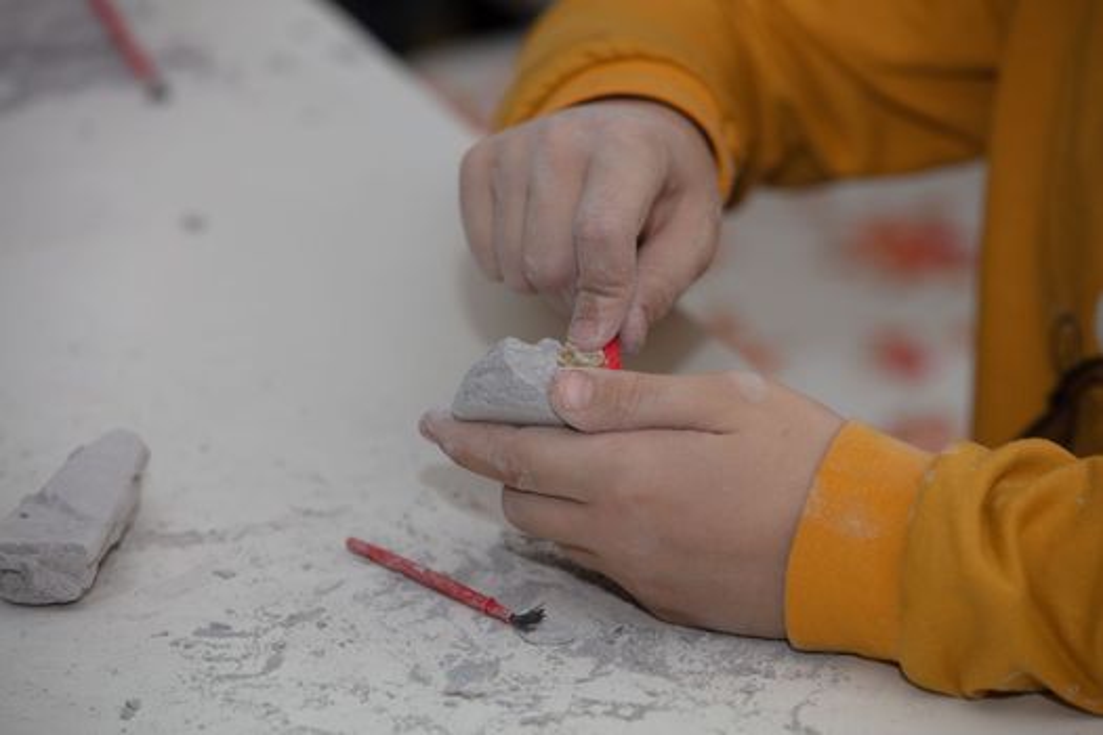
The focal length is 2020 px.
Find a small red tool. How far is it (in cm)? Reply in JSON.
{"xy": [446, 584], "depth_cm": 68.3}
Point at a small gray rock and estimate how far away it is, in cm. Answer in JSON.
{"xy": [511, 385], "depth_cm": 67.0}
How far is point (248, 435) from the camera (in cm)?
75.9
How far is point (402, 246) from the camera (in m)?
0.883
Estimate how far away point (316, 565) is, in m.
0.693
